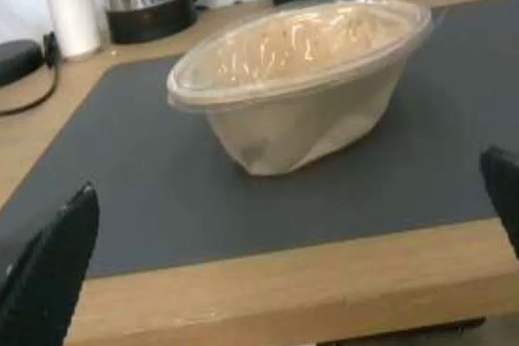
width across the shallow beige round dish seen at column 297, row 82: 168 mm
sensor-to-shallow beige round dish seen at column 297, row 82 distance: 280 mm
